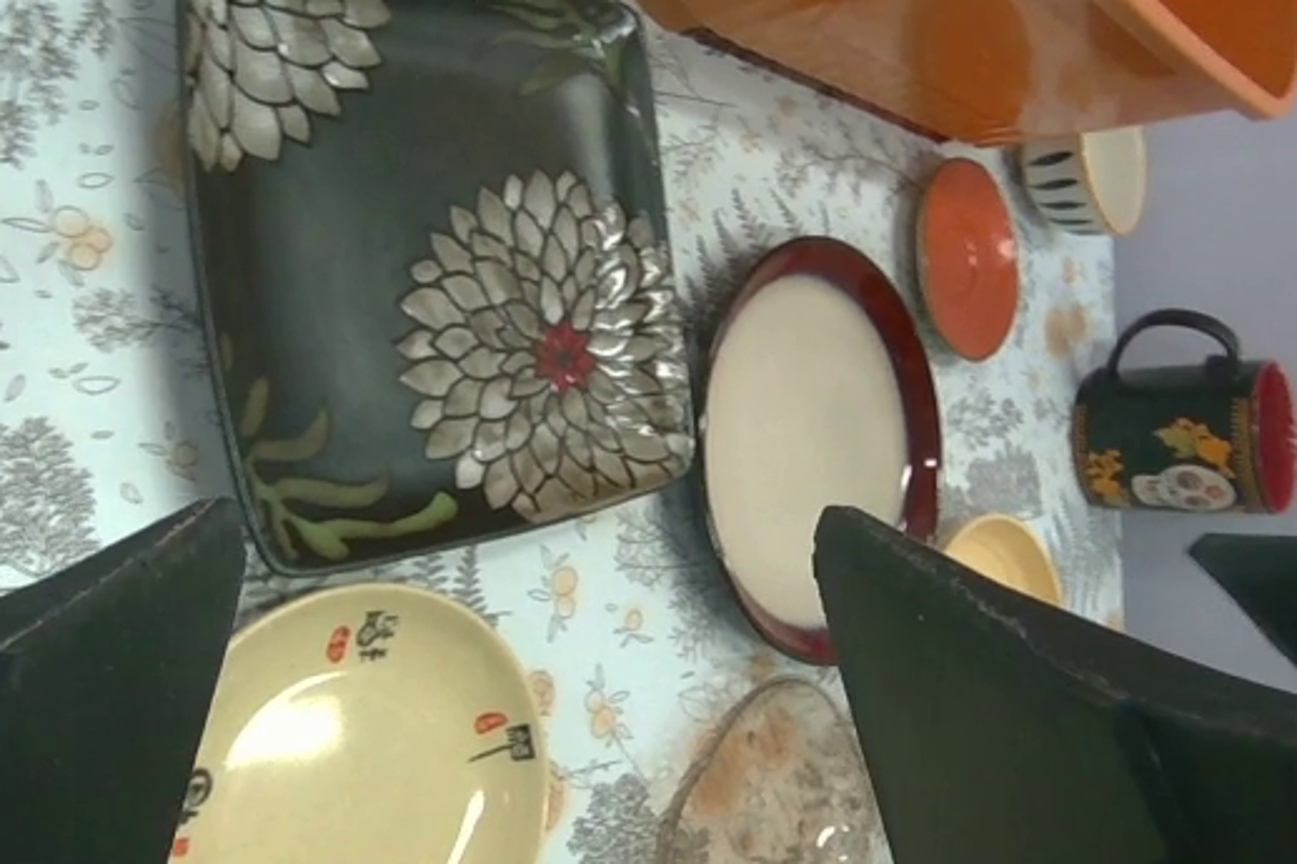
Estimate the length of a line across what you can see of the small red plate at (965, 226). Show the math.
Real span ≈ 11.6 cm
Edges: (963, 160), (973, 358)
Span in pixels = √((973 − 963)² + (358 − 160)²) = 198 px
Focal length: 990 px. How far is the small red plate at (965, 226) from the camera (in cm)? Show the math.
Distance from the camera = focal length × real span ÷ span in pixels = 990 × 11.6 ÷ 198 = 58.0 cm
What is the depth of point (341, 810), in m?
0.31
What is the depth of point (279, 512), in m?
0.28
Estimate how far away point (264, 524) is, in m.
0.27
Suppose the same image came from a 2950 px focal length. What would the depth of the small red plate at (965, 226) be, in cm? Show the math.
Distance from the camera = focal length × real span ÷ span in pixels = 2950 × 11.6 ÷ 198 = 172.8 cm
